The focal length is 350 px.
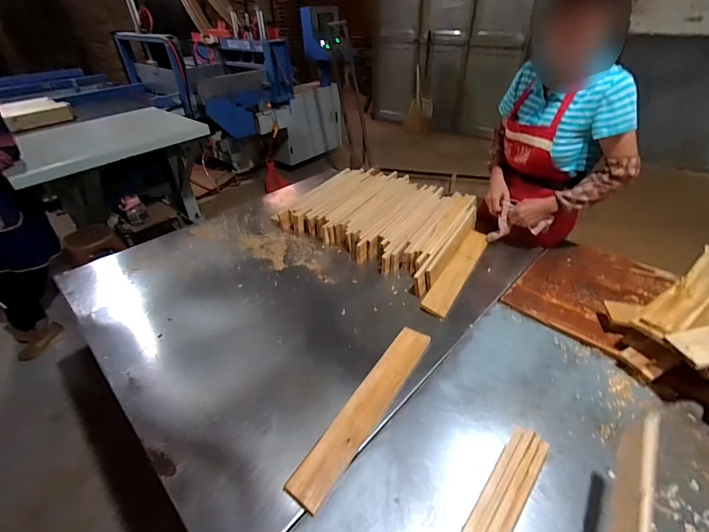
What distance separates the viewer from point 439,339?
95.6 cm

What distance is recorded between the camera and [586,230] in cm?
190.8

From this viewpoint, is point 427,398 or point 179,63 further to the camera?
point 179,63

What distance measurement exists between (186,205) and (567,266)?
2.02 meters

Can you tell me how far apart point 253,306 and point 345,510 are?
61.1cm

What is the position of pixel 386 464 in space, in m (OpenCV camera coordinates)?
(0.064, 0.395, 0.686)

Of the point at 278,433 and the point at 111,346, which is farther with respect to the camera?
the point at 111,346

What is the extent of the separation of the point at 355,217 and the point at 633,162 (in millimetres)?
862

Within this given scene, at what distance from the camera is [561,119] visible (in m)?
1.00

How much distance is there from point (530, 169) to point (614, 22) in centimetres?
41.1

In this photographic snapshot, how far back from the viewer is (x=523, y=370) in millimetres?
845

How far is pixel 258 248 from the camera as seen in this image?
1256mm

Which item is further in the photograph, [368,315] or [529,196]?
[529,196]

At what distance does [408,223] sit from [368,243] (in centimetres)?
18.4

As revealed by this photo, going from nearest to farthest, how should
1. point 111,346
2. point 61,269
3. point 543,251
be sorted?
point 111,346, point 543,251, point 61,269

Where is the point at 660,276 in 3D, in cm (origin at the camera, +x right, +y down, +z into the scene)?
(97.0, 3.5, 109.5)

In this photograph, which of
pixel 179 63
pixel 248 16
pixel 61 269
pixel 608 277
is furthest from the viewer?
pixel 248 16

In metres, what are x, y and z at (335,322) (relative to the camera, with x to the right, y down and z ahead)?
(-0.053, 0.163, 0.995)

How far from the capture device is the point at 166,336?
95.3cm

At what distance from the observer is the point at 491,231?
1255 mm

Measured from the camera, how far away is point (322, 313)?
1.03m

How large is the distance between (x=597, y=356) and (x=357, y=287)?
0.67 metres

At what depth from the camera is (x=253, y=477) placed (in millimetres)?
672
